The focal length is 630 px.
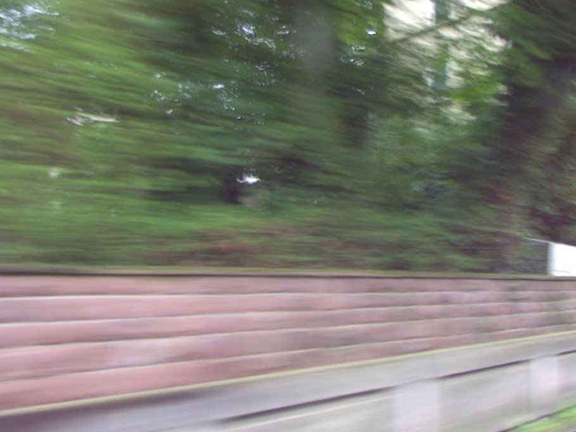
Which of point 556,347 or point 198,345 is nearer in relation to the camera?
point 198,345

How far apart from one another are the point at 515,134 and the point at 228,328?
6.67 m

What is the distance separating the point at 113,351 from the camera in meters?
4.99

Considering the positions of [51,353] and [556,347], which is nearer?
[51,353]

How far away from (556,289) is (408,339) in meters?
4.30

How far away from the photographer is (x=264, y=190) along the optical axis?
7.15 m

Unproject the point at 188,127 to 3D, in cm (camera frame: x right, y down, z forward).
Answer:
(-105, -90, 679)

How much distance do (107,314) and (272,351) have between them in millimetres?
1796

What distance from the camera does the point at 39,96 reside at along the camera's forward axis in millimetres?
5336

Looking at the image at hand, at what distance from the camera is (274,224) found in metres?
6.92

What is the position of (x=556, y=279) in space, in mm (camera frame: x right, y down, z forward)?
(4609, 1051, 10751)

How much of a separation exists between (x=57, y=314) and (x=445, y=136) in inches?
300

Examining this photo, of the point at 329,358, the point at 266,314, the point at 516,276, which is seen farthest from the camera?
the point at 516,276

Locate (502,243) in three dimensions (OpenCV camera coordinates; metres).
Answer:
(3.53, 0.44, 10.38)

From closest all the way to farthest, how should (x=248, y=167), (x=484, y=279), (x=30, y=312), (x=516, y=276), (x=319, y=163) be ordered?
(x=30, y=312)
(x=248, y=167)
(x=319, y=163)
(x=484, y=279)
(x=516, y=276)

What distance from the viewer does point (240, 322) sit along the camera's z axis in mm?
5917

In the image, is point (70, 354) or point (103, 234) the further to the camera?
point (103, 234)

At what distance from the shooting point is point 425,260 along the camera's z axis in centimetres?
902

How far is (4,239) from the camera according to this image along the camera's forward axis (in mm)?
5055

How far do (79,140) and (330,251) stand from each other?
3240 mm

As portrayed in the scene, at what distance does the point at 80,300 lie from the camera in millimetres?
4862

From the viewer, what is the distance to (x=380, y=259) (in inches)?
348

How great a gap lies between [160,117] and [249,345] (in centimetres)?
256
